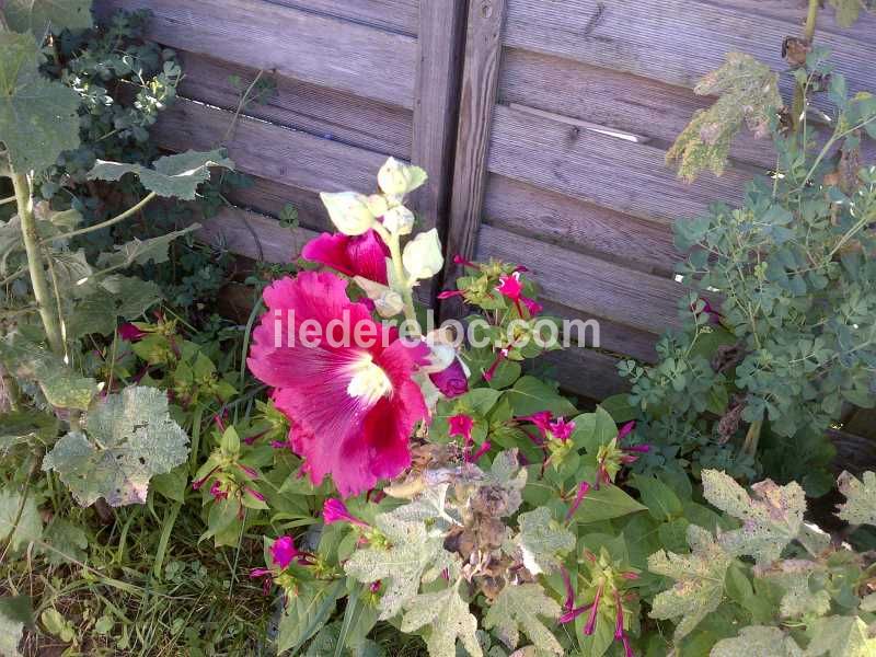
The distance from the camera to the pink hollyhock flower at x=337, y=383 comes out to 64 cm.
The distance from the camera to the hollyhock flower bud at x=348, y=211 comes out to 60 cm.
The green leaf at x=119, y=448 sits 79 cm from the camera.
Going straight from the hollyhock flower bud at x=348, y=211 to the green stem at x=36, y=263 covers 26 cm.
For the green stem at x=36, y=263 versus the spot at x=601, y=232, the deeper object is the spot at x=601, y=232.
